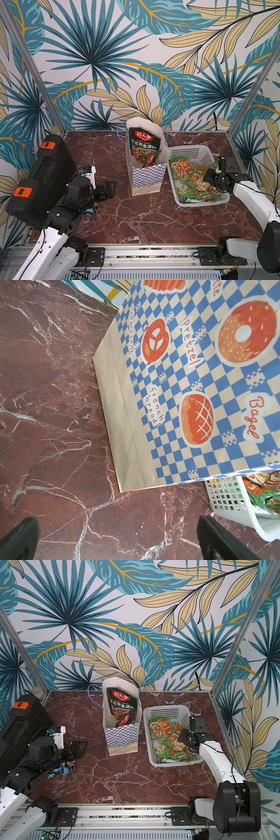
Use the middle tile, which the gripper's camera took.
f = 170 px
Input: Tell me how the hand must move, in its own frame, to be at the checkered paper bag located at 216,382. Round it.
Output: 9 cm right / 5 cm up / 10 cm forward
